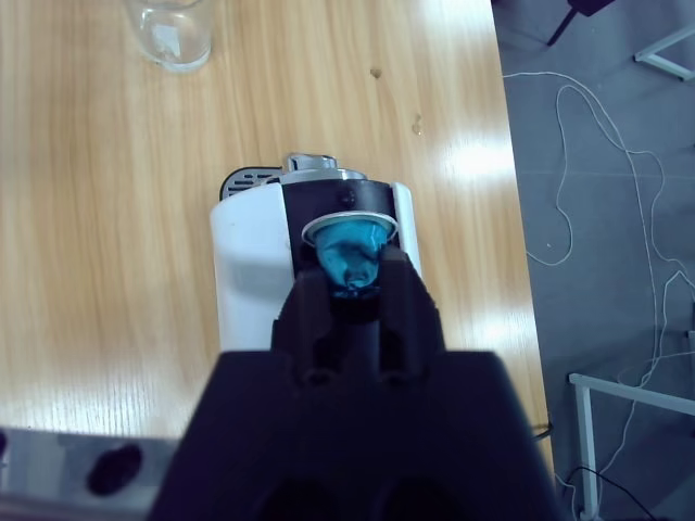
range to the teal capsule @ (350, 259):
0.11 m
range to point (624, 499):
1.73 m
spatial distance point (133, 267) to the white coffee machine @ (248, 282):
0.22 m
